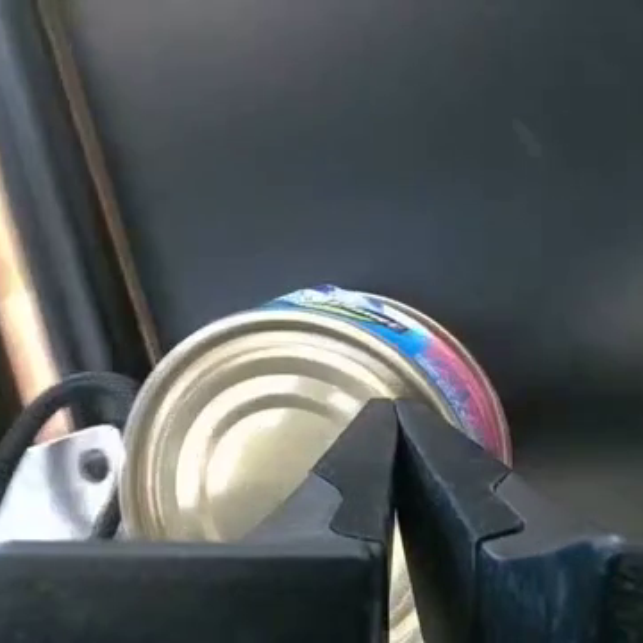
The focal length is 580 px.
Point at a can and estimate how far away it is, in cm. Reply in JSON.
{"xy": [256, 392], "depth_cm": 11.1}
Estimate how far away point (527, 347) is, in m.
0.145
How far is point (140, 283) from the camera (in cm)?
18.2
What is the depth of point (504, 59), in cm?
14.3
